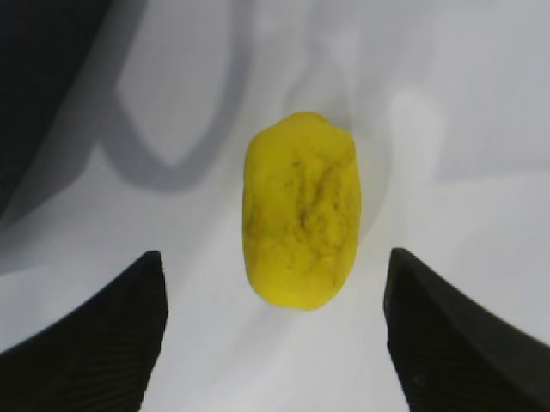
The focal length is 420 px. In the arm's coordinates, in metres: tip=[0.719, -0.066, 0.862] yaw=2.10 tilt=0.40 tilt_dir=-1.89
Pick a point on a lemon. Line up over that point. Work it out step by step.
Lemon: pixel (301, 210)
Where the gripper would land: (285, 261)
Gap right in the picture ≈ 0.004 m
Gap up in the picture ≈ 0.016 m
Picture right, in the arm's axes = (cos(yaw), sin(yaw)) = (cos(2.10), sin(2.10)) = (-0.505, 0.863)
Picture up, in the arm's axes = (-sin(yaw), cos(yaw)) = (-0.863, -0.505)
Move = gap right * picture right + gap up * picture up = 0.004 * (-0.505, 0.863) + 0.016 * (-0.863, -0.505) = (-0.016, -0.005) m
New position = tip + move = (0.719, -0.066) + (-0.016, -0.005) = (0.703, -0.071) m
Distance to move = sqrt((-0.016)^2 + (-0.005)^2) = 0.017 m
Lined up to begin with (within 0.02 m)? 0.017 < 0.02, so yes
